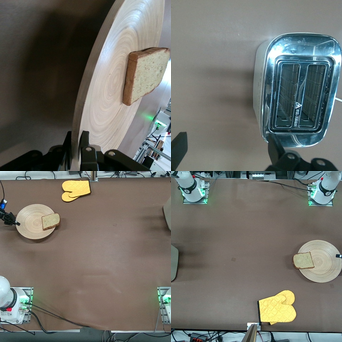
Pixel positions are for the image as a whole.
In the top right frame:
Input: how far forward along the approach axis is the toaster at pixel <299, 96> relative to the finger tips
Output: approx. 125 mm
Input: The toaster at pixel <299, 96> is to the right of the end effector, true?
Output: yes
